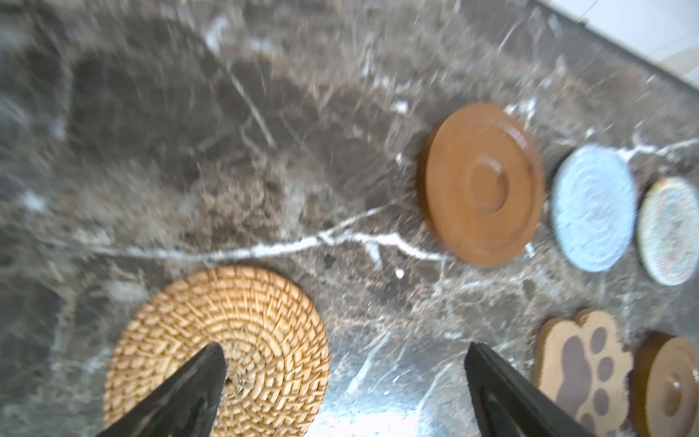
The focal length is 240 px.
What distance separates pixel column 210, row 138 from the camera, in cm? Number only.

13.2

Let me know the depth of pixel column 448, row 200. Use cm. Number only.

16.8

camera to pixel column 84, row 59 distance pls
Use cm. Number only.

11.6

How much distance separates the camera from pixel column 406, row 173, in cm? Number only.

16.9

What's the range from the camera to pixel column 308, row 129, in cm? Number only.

14.8

